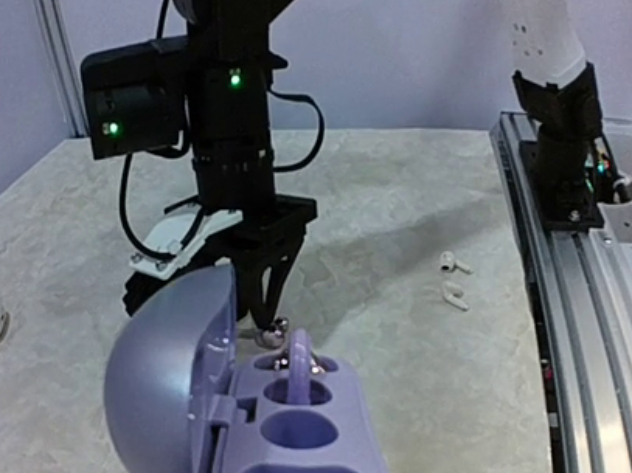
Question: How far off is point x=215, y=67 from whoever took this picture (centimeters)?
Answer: 31.9 cm

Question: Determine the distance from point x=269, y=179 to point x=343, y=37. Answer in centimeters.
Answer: 45.0 cm

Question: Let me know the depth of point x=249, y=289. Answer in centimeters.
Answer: 37.4 cm

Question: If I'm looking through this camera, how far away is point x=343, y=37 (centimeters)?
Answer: 73.6 cm

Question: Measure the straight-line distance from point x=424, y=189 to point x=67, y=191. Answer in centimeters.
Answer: 47.6 cm

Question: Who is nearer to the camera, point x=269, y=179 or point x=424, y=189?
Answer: point x=269, y=179

